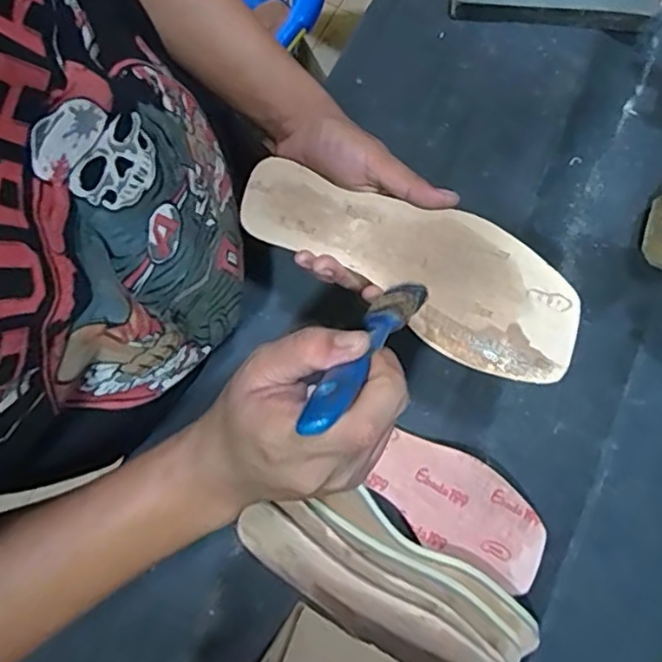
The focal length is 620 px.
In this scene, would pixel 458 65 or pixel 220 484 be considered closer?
pixel 220 484

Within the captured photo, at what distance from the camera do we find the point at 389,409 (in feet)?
0.955

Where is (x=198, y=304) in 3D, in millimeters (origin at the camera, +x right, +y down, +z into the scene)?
(-83, -22, 426)

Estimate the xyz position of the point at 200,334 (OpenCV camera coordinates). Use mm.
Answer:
(-83, -2, 438)

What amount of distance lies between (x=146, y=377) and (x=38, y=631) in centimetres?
13.4

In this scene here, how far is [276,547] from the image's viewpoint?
540mm

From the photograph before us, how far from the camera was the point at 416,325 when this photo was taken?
1.347 feet

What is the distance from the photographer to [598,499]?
52.7 cm

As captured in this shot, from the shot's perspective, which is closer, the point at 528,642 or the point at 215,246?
the point at 215,246

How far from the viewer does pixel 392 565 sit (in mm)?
517

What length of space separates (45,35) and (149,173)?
9.3cm

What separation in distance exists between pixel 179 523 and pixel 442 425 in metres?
0.256

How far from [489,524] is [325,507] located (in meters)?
0.137

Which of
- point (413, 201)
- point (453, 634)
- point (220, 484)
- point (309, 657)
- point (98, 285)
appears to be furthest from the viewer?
point (453, 634)

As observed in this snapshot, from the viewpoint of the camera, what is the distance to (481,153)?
0.555 meters

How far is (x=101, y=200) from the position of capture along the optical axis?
32.4 cm

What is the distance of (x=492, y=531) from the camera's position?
1.784ft

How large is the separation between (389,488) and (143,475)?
0.236 meters

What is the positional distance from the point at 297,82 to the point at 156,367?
0.688 feet

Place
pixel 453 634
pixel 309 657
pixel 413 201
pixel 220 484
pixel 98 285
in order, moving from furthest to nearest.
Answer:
1. pixel 453 634
2. pixel 309 657
3. pixel 413 201
4. pixel 220 484
5. pixel 98 285

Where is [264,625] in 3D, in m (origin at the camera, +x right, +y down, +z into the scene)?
(-0.045, 0.219, 0.552)

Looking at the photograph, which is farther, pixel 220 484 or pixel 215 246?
pixel 215 246

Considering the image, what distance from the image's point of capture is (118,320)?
33.9 centimetres
